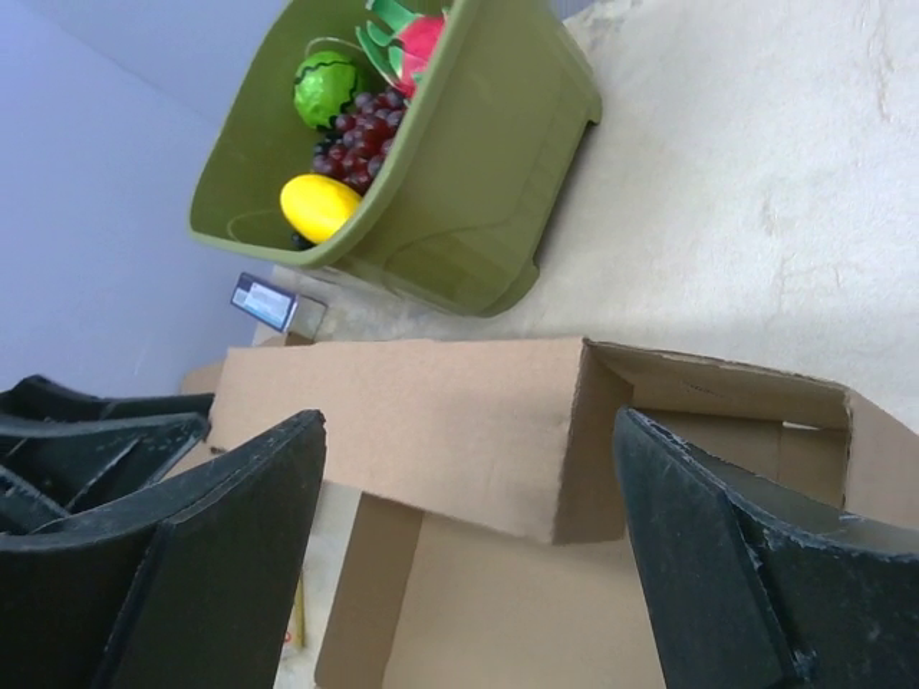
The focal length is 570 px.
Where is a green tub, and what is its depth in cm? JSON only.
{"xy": [445, 230], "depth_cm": 36.5}
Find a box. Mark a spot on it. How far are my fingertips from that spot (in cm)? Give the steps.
Where the fingertips would meet: pixel (465, 421), depth ≈ 14.9 cm
Box: pixel (486, 434), depth ≈ 19.4 cm
Ahead = object depth − fingertip depth = 19.4 − 14.9 = 4.5 cm
Right of the fingertips ≈ 0.7 cm
Down from the fingertips ≈ 1.0 cm
Distance = √(ahead² + right² + down²) = √(4.5² + 0.7² + 1.0²) = 4.7 cm
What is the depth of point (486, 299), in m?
0.428
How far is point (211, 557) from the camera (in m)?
0.085
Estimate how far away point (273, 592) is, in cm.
11.2
